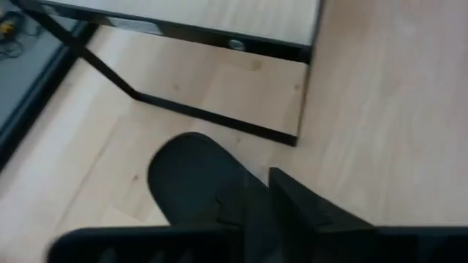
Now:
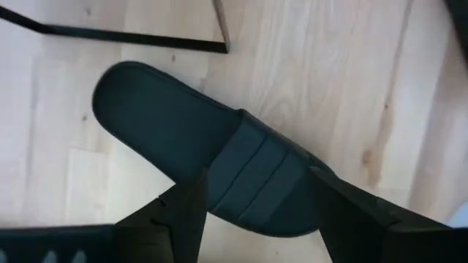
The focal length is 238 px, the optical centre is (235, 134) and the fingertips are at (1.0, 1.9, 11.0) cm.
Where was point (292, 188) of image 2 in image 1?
out of view
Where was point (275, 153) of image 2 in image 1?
out of view
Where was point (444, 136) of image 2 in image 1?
out of view
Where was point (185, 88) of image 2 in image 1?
[241, 168]
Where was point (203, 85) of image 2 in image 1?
[262, 172]
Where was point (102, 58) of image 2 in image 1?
[173, 127]
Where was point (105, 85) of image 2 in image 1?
[166, 149]
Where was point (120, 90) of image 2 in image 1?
[179, 157]
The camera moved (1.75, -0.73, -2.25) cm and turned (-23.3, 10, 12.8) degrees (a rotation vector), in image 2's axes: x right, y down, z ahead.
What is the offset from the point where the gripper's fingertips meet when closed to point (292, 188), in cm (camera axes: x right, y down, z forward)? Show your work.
Same point in image 1: out of view, so can't triangulate
Depth ≈ 22.4 cm
Right of the camera = (x − centre x) × depth ÷ focal length = (292 − 235) × 22.4 ÷ 238 = 5.4 cm
Down from the camera = (y − centre y) × depth ÷ focal length = (188 − 134) × 22.4 ÷ 238 = 5.1 cm
Offset = (right, down, depth) − fingertips = (5.4, 5.1, 22.4) − (1.0, 1.9, 11.0) = (4.4, 3.2, 11.4) cm
Is that point where the fingertips would close? no
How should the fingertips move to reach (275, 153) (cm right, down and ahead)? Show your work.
Same point in image 1: out of view, so can't triangulate
Depth ≈ 21.6 cm
Right of the camera = (x − centre x) × depth ÷ focal length = (275 − 235) × 21.6 ÷ 238 = 3.6 cm
Down from the camera = (y − centre y) × depth ÷ focal length = (153 − 134) × 21.6 ÷ 238 = 1.7 cm
Offset = (right, down, depth) − fingertips = (3.6, 1.7, 21.6) − (1.0, 1.9, 11.0) = (2.6, -0.2, 10.6) cm
Is that point where the fingertips would close? no
